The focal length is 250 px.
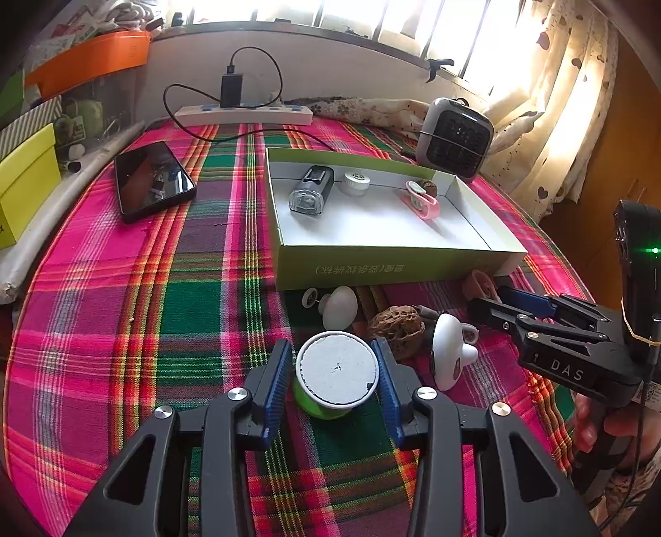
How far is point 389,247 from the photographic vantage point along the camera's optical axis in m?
0.144

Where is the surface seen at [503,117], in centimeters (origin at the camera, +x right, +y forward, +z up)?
(46.9, 46.2, 44.1)

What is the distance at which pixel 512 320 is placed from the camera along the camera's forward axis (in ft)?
0.434

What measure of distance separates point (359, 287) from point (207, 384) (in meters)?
0.112

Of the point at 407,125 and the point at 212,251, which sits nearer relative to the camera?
the point at 212,251

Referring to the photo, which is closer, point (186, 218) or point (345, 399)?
point (345, 399)

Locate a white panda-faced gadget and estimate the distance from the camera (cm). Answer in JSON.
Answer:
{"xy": [450, 351], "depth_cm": 11.9}

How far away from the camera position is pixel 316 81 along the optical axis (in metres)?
0.442

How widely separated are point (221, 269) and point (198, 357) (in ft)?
0.204

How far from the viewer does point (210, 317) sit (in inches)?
5.21

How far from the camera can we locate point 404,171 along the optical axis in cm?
26.9

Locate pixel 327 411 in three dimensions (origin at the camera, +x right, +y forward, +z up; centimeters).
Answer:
(-0.1, 9.7, -5.5)

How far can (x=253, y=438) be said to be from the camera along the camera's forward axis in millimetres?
63

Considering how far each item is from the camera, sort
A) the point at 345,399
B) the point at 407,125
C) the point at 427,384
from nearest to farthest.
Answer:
the point at 345,399 < the point at 427,384 < the point at 407,125

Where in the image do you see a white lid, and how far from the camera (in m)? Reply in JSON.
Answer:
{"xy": [337, 374], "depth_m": 0.095}

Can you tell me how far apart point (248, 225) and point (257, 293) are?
67 millimetres

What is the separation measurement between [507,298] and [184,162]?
0.367 meters

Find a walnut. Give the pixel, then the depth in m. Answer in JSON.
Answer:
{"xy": [396, 326], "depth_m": 0.124}

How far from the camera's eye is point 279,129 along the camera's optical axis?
33.9 cm

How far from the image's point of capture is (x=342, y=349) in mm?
103

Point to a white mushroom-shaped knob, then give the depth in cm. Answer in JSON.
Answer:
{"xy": [339, 307], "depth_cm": 13.1}
